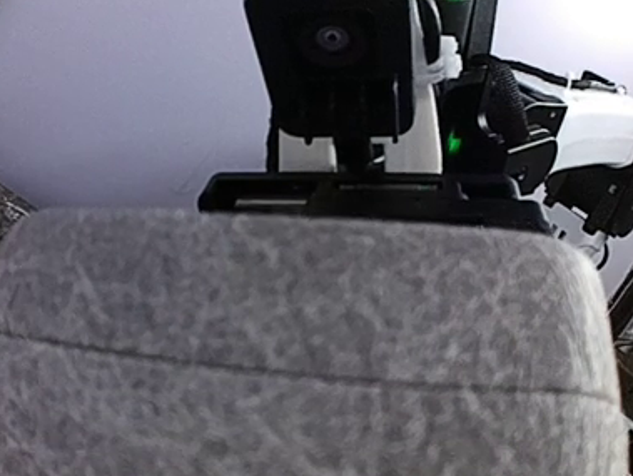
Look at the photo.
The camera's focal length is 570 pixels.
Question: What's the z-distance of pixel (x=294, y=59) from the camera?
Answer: around 13.0cm

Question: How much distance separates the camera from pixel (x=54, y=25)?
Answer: around 67.9cm

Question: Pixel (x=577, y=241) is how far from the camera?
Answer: around 47.5cm

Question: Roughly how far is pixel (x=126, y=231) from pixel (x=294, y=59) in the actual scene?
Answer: around 8.3cm

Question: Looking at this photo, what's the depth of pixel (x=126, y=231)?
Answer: around 5.9cm

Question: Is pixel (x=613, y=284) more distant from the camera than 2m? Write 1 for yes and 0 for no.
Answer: 0

